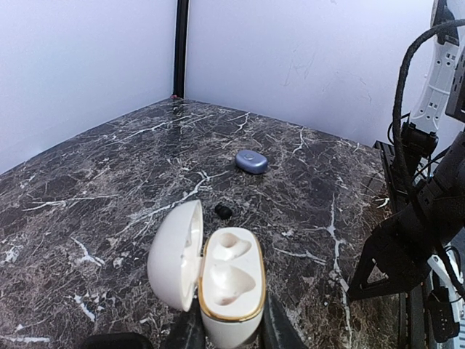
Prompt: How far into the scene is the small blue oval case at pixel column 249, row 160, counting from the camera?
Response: I'd say 44.8 cm.

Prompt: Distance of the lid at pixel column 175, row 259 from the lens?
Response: About 7.0 cm from the camera.

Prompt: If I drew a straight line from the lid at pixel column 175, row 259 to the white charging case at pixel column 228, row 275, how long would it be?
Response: Best guess: 2.3 cm.

